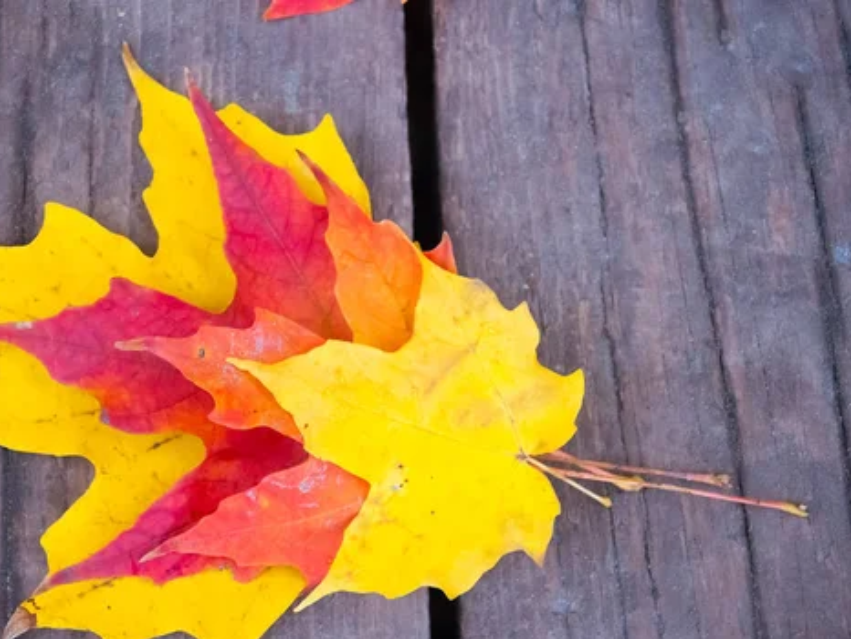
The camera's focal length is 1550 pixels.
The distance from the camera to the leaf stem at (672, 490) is 0.296 metres.
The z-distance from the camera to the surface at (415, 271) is 0.276 metres.
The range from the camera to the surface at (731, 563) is 0.294 metres.
